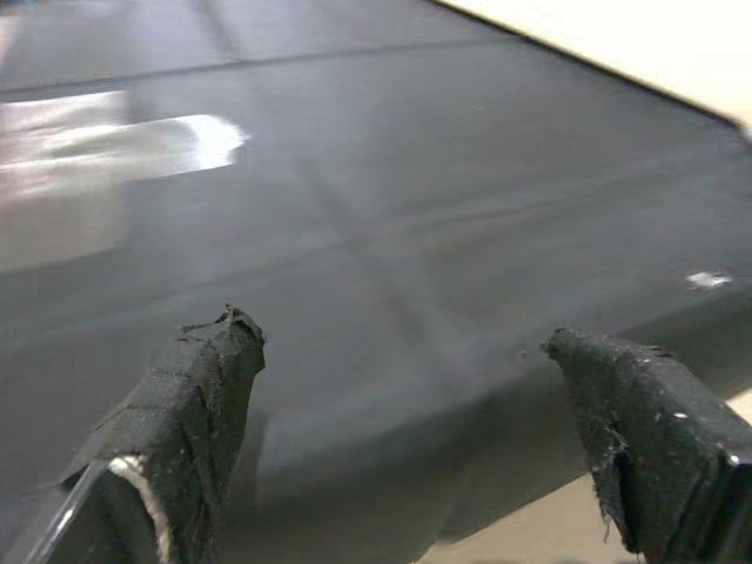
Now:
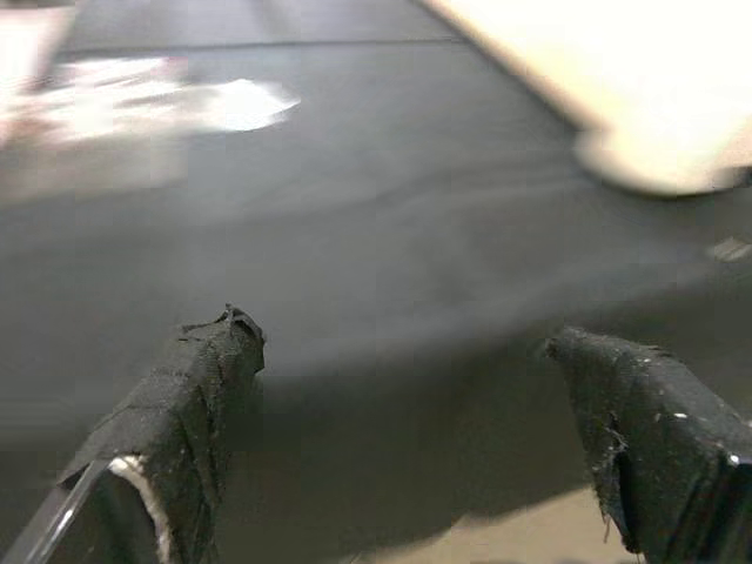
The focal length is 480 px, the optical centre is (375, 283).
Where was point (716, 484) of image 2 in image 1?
on the gripper
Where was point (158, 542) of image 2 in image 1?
on the gripper
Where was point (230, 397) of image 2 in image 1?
on the gripper
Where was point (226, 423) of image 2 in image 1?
on the gripper
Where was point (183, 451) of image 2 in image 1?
on the gripper
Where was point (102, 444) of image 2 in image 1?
on the gripper
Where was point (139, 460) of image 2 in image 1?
on the gripper
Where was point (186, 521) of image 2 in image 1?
on the gripper
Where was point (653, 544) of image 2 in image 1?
on the gripper
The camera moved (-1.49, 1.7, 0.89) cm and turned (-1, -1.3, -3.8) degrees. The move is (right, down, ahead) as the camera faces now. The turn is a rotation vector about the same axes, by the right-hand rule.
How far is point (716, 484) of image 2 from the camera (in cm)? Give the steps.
Same point in image 1: it moves with the camera, so can't triangulate
Depth ≈ 6.0 cm
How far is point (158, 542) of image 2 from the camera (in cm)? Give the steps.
Same point in image 1: it moves with the camera, so can't triangulate
Depth ≈ 6.3 cm
